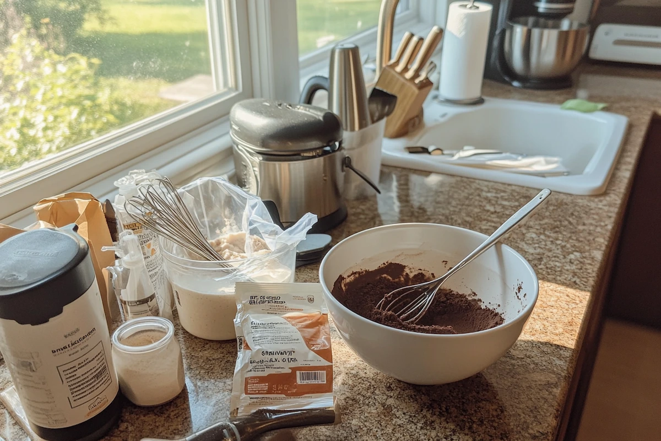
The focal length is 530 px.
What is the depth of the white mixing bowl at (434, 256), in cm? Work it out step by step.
Endpoints: (323, 294), (538, 294)
Physical size ≈ 26.0 cm
Apparent size = 538 - 323 = 215 px
Distance from the camera = focal length × physical size / apparent size = 530 × 26.0 / 215 = 64.1 cm
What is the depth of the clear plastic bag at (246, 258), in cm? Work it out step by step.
Endpoints: (251, 195), (197, 337)
Physical size ≈ 18.8 cm
Apparent size = √((251 - 197)² + (337 - 195)²) = 152 px
Distance from the camera = focal length × physical size / apparent size = 530 × 18.8 / 152 = 65.6 cm
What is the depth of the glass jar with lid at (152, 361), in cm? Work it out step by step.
Endpoints: (149, 316), (149, 406)
Physical size ≈ 9.6 cm
Apparent size = 406 - 316 = 90 px
Distance from the camera = focal length × physical size / apparent size = 530 × 9.6 / 90 = 56.5 cm
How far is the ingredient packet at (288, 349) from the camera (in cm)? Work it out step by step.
Endpoints: (281, 283), (281, 409)
Physical size ≈ 13.8 cm
Apparent size = 409 - 283 = 126 px
Distance from the camera = focal length × physical size / apparent size = 530 × 13.8 / 126 = 58.0 cm
